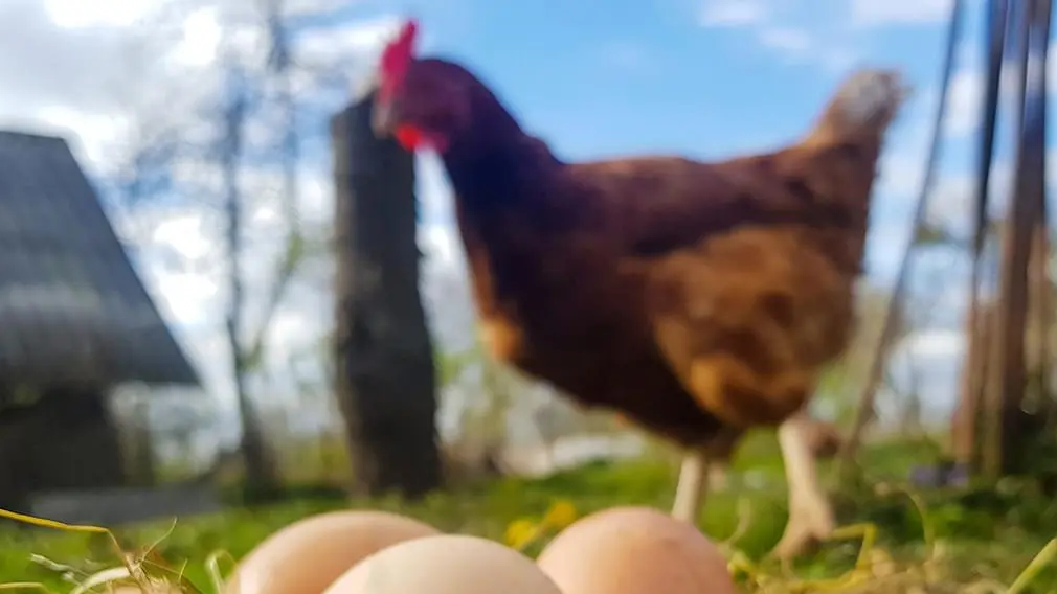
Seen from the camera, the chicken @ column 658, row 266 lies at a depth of 74.0 cm.
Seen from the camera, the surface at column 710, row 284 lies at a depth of 72.8 cm.
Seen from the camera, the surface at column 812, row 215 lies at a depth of 79.1 cm.
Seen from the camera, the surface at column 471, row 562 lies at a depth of 41.8 cm.
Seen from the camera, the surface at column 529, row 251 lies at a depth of 76.8 cm.
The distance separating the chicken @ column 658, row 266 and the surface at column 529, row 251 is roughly 8.5 cm.
